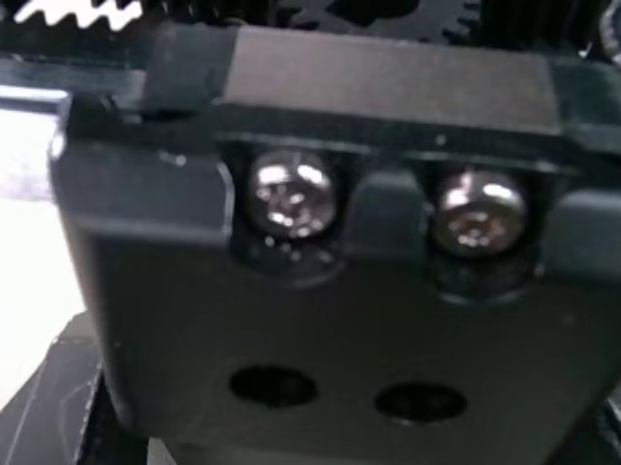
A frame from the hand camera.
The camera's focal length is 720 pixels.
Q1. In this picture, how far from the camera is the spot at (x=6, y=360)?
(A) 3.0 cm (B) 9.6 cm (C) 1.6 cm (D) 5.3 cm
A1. B

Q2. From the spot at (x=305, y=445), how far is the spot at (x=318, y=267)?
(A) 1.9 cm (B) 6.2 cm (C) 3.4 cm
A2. A

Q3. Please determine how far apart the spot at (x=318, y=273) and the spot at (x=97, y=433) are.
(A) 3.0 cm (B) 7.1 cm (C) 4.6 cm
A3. A

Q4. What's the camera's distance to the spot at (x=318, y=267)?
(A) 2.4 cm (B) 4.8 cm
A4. B

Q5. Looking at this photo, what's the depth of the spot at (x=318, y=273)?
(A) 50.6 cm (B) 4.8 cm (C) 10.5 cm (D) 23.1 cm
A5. B

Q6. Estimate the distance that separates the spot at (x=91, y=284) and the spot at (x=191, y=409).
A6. 1.5 cm

